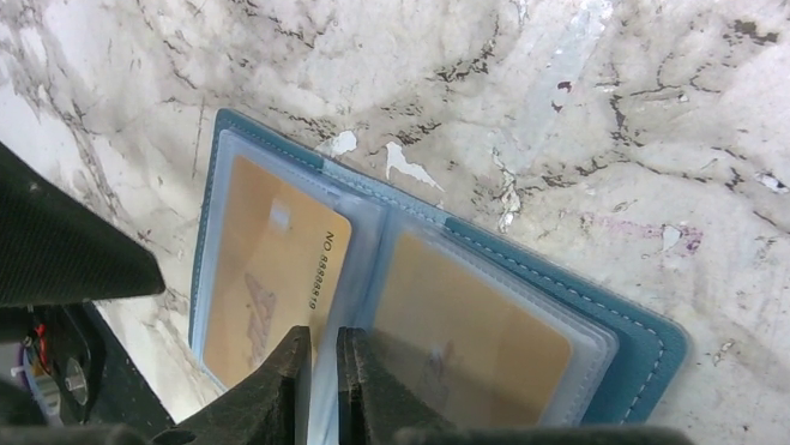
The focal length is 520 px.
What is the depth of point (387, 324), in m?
0.140
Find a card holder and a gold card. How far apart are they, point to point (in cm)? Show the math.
Card holder: at (620, 360), depth ≈ 10.5 cm
Gold card: at (464, 347), depth ≈ 12.4 cm
Difference in the image plane ≈ 2.8 cm
Depth difference = 12.4 − 10.5 = 1.9 cm
Straight-line distance = √(difference in the image plane² + depth difference²) = √(2.8² + 1.9²) = 3.4 cm
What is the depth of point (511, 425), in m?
0.118
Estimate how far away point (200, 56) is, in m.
0.191
